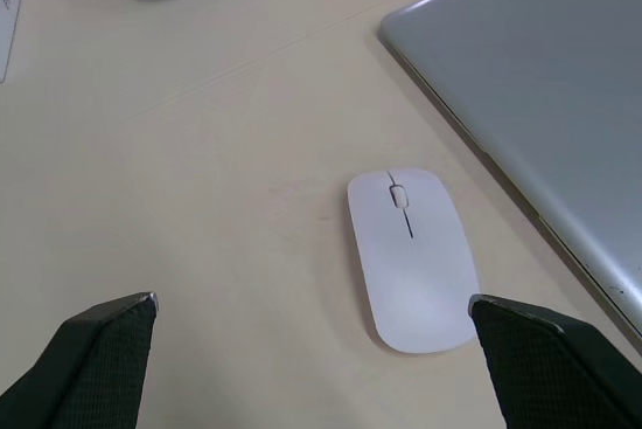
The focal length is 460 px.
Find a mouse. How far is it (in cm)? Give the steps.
Location: (412, 243)
Opposite edges: (363, 271), (469, 248)
Apparent size = √((469 − 363)² + (271 − 248)²) = 108 px
Actual size ≈ 5.2 cm
Depth = focal length × actual size ÷ apparent size = 460 × 5.2 ÷ 108 = 22.1 cm
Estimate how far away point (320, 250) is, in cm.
24.8
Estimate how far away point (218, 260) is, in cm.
25.5
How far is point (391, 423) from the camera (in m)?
0.199
